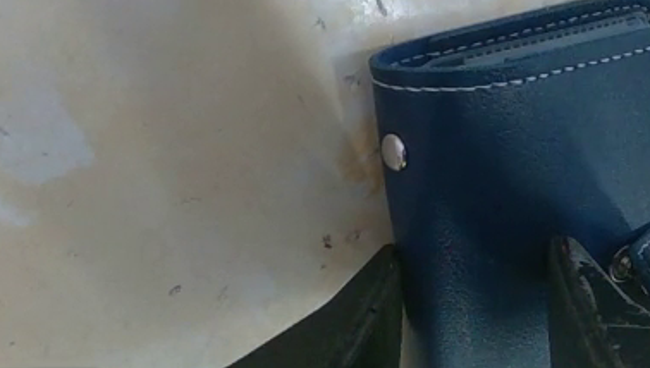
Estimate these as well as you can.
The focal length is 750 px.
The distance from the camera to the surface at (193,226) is 0.135 m.
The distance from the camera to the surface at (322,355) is 0.089 m.
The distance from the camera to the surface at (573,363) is 0.099 m.
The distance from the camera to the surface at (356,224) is 0.148 m.
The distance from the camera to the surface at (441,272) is 0.138 m.
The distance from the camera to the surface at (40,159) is 0.122 m.
